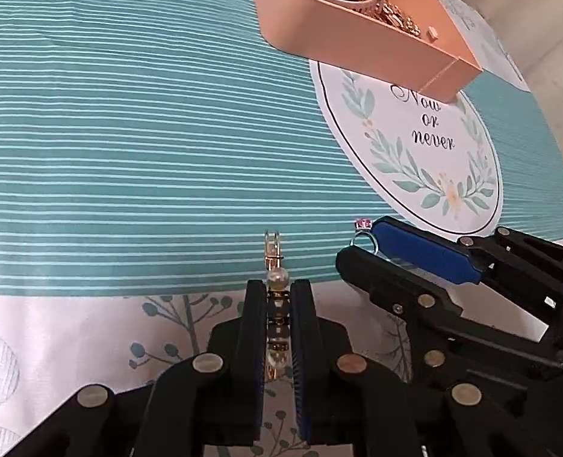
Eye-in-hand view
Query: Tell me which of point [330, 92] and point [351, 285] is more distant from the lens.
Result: Point [330, 92]
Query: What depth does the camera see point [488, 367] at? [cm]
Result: 11.0 cm
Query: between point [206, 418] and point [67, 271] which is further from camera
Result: Point [67, 271]
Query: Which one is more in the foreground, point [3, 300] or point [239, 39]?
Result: Point [3, 300]
